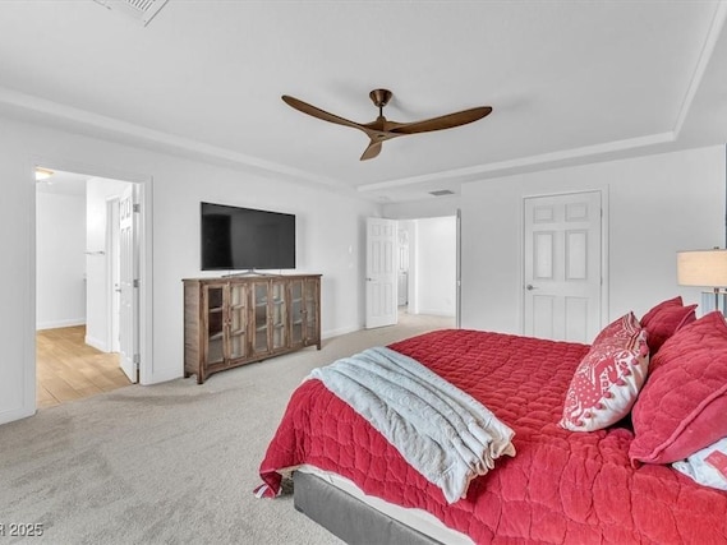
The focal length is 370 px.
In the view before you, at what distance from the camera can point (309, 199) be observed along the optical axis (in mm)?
5367

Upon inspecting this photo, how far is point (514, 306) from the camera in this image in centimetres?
450

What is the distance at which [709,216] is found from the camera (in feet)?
11.1

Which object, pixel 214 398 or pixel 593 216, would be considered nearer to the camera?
pixel 214 398

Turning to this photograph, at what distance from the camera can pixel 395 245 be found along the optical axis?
6.83 meters

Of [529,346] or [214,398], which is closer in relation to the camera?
[529,346]

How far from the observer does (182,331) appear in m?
3.97

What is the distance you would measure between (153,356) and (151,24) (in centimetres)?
295

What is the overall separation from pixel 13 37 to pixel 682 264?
4.17 meters

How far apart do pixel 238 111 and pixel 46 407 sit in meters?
2.84

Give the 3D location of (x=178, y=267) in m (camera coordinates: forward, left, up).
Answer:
(3.93, 1.91, 0.06)

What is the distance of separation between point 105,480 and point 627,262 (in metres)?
4.68

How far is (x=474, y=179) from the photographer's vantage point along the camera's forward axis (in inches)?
185

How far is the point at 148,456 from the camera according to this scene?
7.62ft

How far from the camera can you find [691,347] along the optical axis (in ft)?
4.00

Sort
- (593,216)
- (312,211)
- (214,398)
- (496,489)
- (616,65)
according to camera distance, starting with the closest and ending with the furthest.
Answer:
(496,489) < (616,65) < (214,398) < (593,216) < (312,211)

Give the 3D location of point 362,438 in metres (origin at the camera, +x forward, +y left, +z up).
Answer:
(1.47, 0.00, -0.66)

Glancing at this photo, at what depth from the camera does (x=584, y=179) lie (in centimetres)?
399

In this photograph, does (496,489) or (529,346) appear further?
(529,346)

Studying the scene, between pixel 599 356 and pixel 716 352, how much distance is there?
0.39m

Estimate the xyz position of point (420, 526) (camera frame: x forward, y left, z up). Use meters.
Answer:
(1.35, -0.21, -0.93)

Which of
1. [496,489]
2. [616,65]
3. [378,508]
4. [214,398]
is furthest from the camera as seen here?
[214,398]

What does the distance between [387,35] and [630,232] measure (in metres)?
3.36
